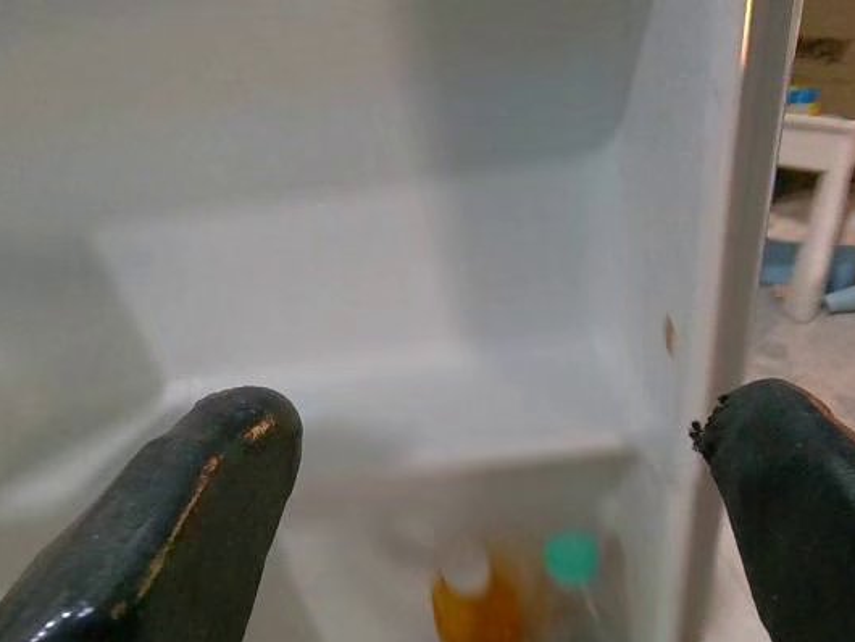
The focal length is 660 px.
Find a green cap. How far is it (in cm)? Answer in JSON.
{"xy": [573, 552], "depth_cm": 34.1}
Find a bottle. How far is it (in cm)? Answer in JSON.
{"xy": [476, 597], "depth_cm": 38.2}
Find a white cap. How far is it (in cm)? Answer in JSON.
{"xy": [465, 568], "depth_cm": 37.4}
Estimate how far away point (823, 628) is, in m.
0.073
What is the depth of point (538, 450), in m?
0.276
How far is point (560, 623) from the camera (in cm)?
37.6
